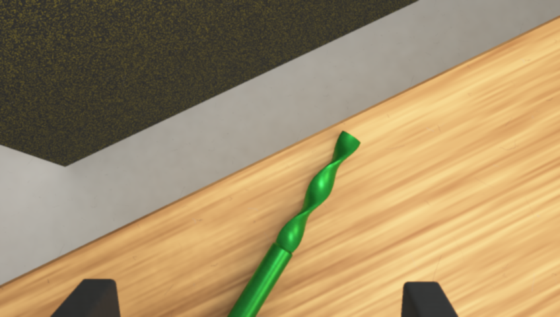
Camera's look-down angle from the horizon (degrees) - 78 deg
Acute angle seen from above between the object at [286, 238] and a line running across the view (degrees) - 58 deg
